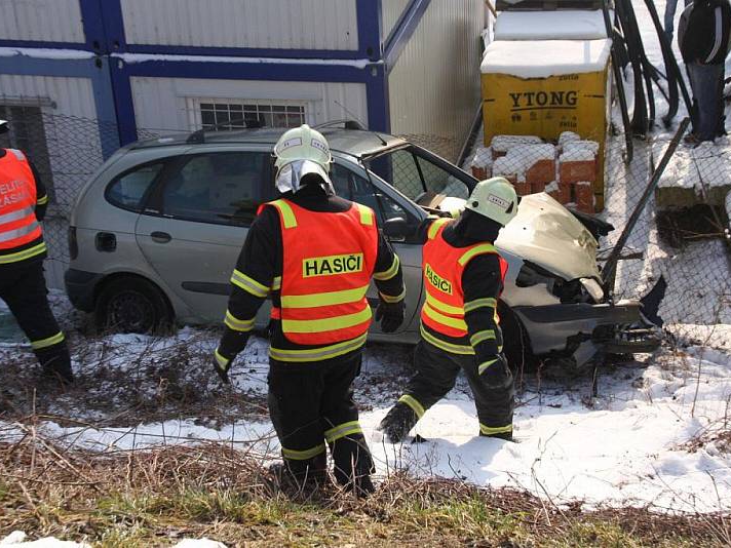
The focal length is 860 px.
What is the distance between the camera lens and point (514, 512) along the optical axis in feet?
12.2

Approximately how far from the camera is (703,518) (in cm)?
361

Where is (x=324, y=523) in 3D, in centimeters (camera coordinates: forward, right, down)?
(354, -17, 102)

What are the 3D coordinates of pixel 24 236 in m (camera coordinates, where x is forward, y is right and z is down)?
(5.73, -2.27, -0.25)

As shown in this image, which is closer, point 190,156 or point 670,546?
point 670,546

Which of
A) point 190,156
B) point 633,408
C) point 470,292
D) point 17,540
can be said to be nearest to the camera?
point 17,540

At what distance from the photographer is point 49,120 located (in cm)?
857

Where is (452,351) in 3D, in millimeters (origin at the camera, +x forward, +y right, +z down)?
(4863, 489, 437)

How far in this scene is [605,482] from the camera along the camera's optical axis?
423 centimetres

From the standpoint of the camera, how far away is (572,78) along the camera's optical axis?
9359 mm

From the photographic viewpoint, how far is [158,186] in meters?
6.61

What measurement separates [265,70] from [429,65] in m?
2.43

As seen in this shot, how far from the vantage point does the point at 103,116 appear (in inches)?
336

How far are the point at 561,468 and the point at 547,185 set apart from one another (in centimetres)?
506

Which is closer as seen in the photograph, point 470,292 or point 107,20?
point 470,292

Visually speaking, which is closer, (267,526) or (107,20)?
(267,526)

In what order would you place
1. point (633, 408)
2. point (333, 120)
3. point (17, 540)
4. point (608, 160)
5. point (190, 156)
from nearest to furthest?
1. point (17, 540)
2. point (633, 408)
3. point (190, 156)
4. point (333, 120)
5. point (608, 160)

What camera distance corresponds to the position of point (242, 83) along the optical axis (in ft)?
27.1

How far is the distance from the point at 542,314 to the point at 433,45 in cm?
514

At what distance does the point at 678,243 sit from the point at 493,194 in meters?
5.05

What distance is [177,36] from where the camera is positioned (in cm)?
827

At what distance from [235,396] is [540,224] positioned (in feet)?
8.24

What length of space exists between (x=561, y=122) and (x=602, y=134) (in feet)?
1.53
